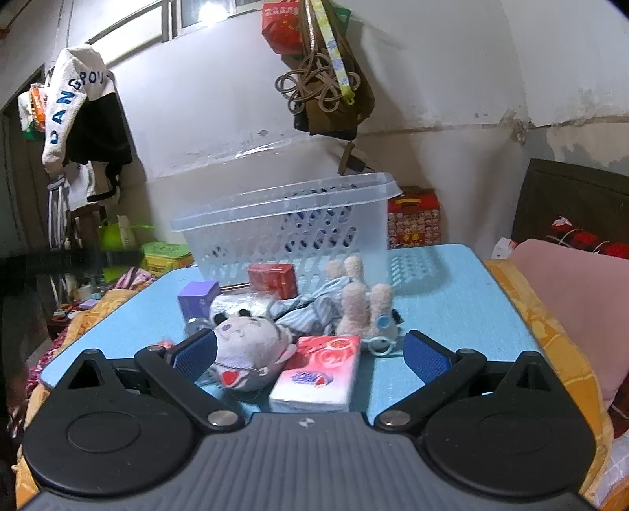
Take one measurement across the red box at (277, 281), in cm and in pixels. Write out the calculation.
Actual span ~ 5.1 cm
Opposite edges: (249, 281), (296, 281)
Span in the image = 296 - 249 = 47 px
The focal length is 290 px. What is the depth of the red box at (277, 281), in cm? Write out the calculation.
Distance from the camera = focal length * actual span / span in the image = 290 * 5.1 / 47 = 31.5 cm
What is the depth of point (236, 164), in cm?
115.1
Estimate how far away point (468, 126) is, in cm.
99.1
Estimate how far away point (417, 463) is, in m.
0.042
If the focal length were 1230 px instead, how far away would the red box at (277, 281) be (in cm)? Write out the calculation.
Distance from the camera = focal length * actual span / span in the image = 1230 * 5.1 / 47 = 133.5 cm
